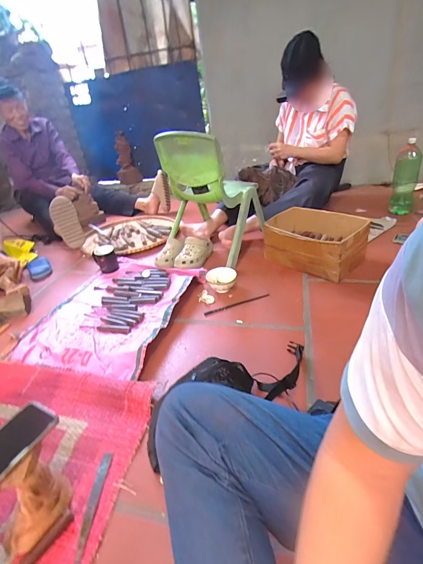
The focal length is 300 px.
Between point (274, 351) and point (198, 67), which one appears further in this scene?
point (198, 67)

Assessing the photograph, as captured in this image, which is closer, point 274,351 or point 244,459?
point 244,459

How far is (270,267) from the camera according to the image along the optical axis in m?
1.157

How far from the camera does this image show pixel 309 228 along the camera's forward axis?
127.2 cm

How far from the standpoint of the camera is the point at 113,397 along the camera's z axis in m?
0.714

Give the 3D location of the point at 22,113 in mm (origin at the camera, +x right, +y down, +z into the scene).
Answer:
(-1039, -923, 1675)

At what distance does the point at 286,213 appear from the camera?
1.250 m

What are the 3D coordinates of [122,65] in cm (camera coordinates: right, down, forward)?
(-59.4, -144.4, 203.1)

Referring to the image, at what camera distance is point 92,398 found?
0.734m

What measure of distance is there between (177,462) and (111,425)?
0.356 meters

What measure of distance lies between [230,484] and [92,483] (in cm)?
35.9

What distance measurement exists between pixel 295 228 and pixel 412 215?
1.895ft

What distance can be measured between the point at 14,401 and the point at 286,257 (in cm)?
93.7

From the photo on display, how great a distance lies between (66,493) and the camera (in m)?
0.572

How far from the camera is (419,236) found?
0.184 metres

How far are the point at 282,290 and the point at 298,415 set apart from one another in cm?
63.9

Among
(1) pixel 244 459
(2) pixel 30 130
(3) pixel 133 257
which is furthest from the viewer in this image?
(2) pixel 30 130

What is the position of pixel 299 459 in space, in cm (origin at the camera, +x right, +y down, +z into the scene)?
(10.8, 21.6, 37.1)

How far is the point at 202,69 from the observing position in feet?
6.692

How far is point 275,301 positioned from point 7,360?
32.50 inches

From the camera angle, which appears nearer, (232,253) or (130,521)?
(130,521)

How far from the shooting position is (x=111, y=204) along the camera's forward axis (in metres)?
1.928

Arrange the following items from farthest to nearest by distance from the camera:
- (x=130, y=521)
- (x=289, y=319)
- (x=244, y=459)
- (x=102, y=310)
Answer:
1. (x=102, y=310)
2. (x=289, y=319)
3. (x=130, y=521)
4. (x=244, y=459)
